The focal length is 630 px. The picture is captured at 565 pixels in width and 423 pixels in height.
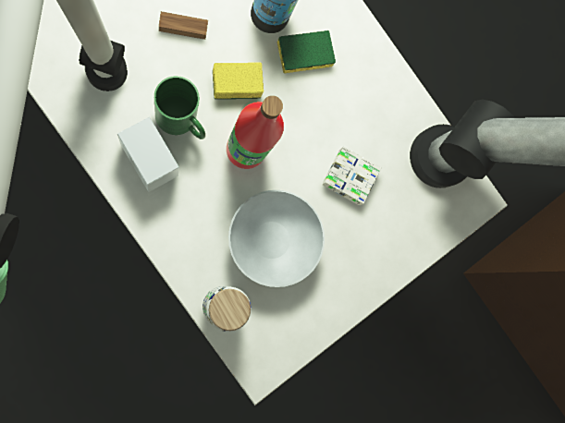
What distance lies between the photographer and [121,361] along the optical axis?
1890mm

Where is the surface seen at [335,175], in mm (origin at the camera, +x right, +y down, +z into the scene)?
(99, -69, 1177)

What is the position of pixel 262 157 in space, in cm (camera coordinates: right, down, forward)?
(-3.5, -9.3, 108.3)

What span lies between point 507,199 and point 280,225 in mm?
1278

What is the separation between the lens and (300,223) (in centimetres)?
116.8

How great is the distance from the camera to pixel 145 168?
1.053 metres

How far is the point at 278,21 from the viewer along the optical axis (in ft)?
3.811

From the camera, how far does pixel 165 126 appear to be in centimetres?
111.9

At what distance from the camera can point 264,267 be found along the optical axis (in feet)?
3.780

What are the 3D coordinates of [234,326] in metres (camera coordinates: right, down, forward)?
(-0.077, 0.184, 1.001)

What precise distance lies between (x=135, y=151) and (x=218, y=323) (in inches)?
12.58

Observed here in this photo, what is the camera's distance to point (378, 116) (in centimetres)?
123.7

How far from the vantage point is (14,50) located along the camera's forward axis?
57.9 cm

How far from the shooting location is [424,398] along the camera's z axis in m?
2.049
